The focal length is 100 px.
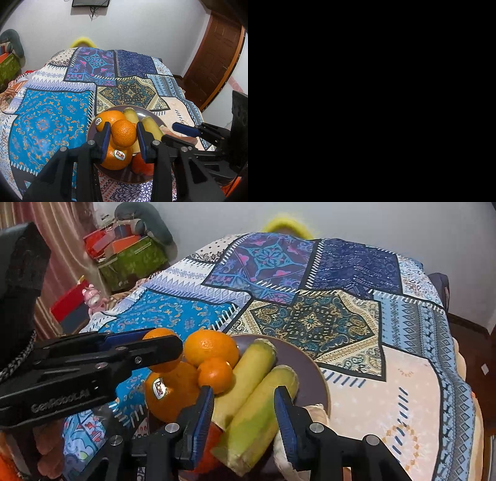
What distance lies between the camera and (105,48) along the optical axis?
1.081 metres

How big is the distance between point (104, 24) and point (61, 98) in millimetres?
1049

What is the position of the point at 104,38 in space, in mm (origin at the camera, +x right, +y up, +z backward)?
(-240, 741, -973)

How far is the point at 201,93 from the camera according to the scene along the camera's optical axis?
1.409 meters

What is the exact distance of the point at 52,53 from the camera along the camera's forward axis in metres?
0.829

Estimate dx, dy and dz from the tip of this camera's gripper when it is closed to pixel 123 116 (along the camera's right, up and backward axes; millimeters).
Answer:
(-1, 4, -55)

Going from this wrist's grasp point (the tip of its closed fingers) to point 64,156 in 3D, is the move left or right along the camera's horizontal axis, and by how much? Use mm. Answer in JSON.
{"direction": "left", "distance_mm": 47}

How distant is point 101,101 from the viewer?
0.279m

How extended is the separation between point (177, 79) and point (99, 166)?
222.4cm

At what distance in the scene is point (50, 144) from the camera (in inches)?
5.31

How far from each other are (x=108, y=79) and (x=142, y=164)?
30.3 centimetres

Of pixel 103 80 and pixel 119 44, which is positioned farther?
pixel 119 44

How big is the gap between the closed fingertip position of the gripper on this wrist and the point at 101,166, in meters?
0.093

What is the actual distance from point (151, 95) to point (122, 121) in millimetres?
245

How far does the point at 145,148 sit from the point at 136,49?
54.27 inches

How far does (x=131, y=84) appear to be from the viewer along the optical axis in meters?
0.355

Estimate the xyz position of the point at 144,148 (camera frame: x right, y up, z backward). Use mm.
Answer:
(17, -42, -73)

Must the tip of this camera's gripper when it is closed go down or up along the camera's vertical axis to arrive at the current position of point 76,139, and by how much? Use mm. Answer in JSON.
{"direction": "down", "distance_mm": 44}

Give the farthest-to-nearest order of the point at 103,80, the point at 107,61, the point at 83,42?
the point at 83,42, the point at 107,61, the point at 103,80

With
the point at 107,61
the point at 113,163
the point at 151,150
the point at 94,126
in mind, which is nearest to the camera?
the point at 151,150

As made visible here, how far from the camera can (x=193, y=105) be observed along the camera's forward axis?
344mm

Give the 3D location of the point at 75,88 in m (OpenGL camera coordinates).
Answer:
(-0.154, 0.035, -0.270)

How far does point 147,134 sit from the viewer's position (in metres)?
0.091

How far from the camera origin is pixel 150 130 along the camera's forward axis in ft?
0.602

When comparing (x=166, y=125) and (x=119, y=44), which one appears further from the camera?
(x=119, y=44)

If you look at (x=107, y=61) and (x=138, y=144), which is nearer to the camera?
(x=138, y=144)

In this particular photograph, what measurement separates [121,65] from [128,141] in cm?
38.6
